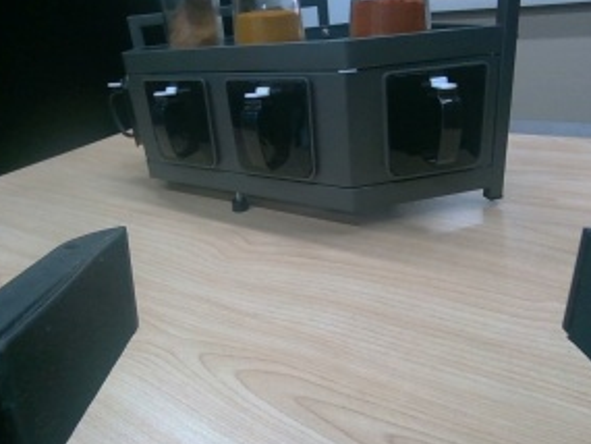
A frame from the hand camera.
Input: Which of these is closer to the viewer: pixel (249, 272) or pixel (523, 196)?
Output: pixel (249, 272)
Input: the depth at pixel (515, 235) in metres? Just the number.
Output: 0.360
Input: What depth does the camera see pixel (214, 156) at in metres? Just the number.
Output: 0.472
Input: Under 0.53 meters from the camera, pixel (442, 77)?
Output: yes
